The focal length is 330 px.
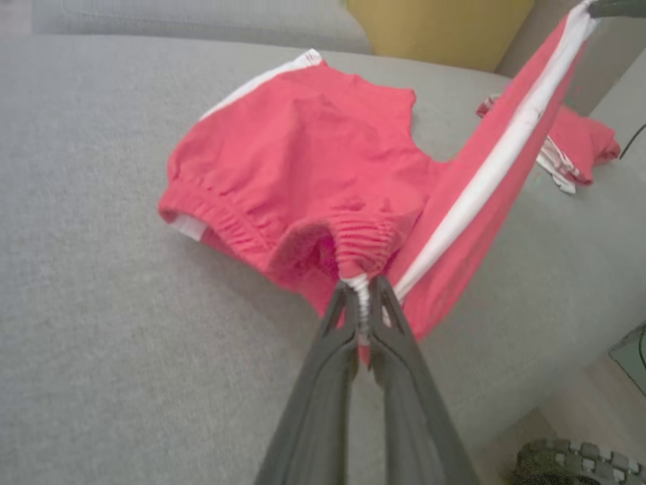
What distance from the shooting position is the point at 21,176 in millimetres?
220

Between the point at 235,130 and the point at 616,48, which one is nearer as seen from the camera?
the point at 235,130

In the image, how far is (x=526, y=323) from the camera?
253mm

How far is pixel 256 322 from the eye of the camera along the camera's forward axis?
0.198m

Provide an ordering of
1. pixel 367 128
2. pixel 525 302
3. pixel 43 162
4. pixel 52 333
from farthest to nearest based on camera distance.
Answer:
pixel 367 128 → pixel 525 302 → pixel 43 162 → pixel 52 333

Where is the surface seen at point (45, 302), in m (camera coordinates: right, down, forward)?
(-0.141, 0.031, 0.179)

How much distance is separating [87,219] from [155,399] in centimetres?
11.6

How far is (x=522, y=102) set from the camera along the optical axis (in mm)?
146

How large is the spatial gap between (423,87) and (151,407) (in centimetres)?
46.3

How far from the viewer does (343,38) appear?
643mm

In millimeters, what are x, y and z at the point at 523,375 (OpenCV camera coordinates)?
(153, 102, 230)

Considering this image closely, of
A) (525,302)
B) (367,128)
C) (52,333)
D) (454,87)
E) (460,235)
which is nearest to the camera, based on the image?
(460,235)

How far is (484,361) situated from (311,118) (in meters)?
0.238

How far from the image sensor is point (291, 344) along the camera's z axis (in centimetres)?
19.7

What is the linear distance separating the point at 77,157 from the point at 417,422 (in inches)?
10.67

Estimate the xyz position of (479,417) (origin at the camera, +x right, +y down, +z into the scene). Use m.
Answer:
(0.105, 0.119, 0.205)

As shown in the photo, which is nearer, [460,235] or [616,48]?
[460,235]

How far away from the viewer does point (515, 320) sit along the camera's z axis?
25.1 cm

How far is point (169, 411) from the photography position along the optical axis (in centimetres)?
16.6

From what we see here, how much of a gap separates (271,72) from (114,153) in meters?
0.178

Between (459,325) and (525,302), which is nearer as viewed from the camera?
(459,325)

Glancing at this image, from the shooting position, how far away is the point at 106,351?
0.173 meters

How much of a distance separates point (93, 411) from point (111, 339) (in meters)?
0.034
